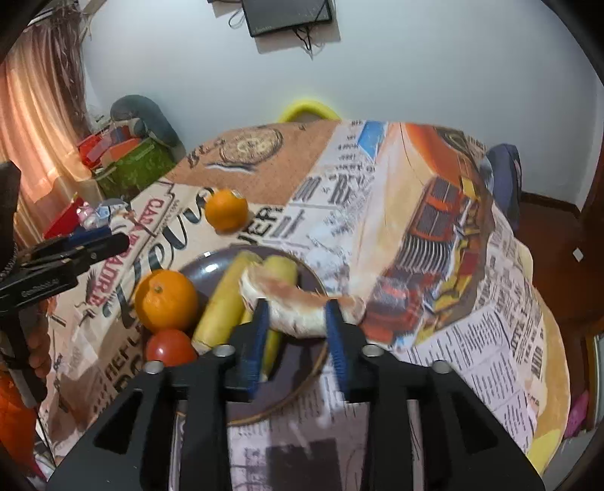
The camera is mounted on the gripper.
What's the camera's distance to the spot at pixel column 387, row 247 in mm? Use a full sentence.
In this image, the depth of the spot at pixel column 387, row 247 is roughly 235 mm.
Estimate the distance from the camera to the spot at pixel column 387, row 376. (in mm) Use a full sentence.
Along the camera's viewing axis, the spot at pixel column 387, row 376 is 63 mm out.
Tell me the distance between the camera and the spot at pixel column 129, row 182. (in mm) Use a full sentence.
The estimated depth of the spot at pixel column 129, row 182 from the camera is 1126 mm.
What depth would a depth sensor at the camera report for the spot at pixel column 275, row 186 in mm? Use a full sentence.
Relative to the camera, the spot at pixel column 275, row 186 sits at a depth of 371 mm.
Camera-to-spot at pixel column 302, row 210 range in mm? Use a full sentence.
The spot at pixel column 302, row 210 appears at a camera distance of 314 mm.
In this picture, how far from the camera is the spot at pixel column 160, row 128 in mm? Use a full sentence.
From the viewpoint of this photo, the spot at pixel column 160, row 128 is 1166 mm away.
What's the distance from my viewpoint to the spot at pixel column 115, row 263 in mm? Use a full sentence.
The spot at pixel column 115, row 263 has a depth from the camera of 304 mm.
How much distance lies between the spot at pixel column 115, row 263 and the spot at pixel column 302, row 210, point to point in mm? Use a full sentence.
From the spot at pixel column 115, row 263 to the spot at pixel column 302, row 210 it is 318 mm.
